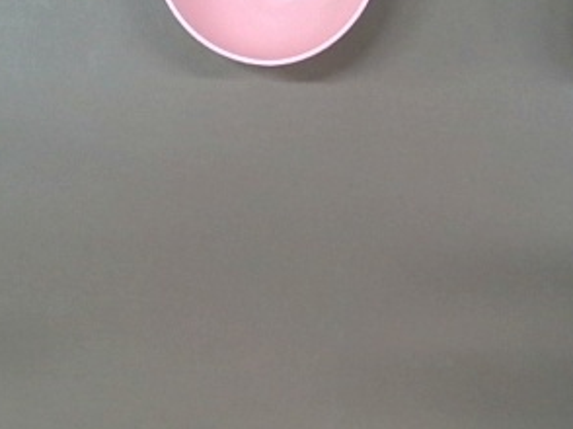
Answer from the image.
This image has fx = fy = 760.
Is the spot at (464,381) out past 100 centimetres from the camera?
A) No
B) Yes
A) No
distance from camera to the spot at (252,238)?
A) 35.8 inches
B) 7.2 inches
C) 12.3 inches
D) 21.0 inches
D) 21.0 inches
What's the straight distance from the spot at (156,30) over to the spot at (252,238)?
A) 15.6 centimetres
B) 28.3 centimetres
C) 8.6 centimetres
A) 15.6 centimetres
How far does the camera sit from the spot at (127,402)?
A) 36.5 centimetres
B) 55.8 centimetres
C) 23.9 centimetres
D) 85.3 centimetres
B) 55.8 centimetres
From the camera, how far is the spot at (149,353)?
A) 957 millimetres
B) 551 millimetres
B) 551 millimetres
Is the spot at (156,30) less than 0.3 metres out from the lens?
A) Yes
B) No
B) No
